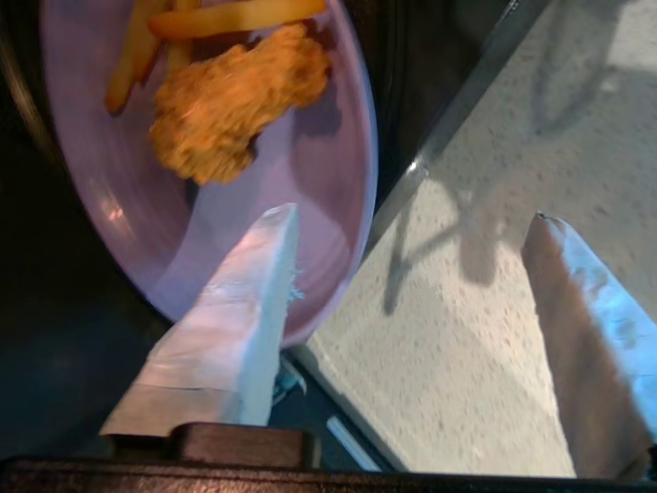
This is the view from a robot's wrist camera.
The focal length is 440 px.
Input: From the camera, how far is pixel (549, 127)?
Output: Looks like 178 mm.
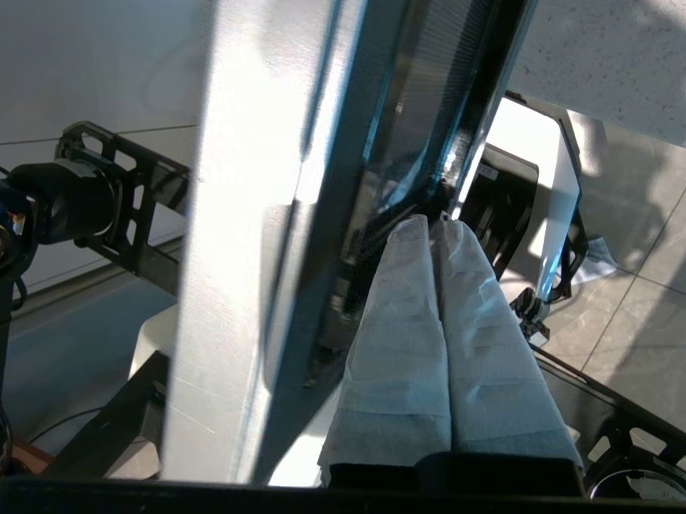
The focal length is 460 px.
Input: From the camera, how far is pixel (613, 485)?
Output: Looks like 383 mm.
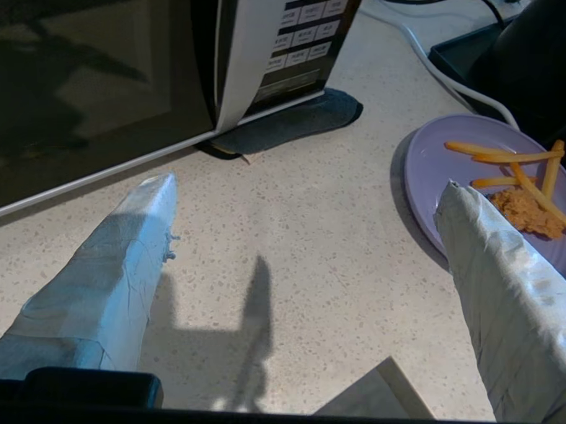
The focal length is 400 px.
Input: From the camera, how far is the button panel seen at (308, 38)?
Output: Looks like 302 mm.
